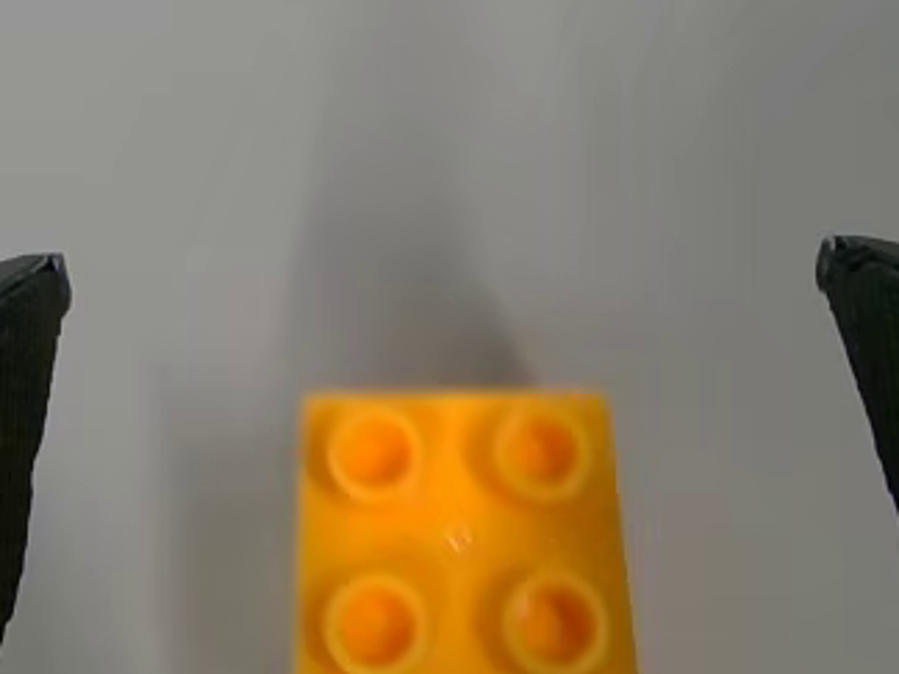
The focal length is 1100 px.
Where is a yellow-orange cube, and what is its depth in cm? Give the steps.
Position in the image: (464, 561)
Opposite edges: (298, 563), (622, 563)
Size in the image = 622 − 298 = 324 px
True size ≈ 3.4 cm
Distance = focal length × true size / size in the image = 1100 × 3.4 / 324 = 11.5 cm
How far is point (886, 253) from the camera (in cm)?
9.2
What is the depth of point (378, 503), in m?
0.12
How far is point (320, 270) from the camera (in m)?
0.17
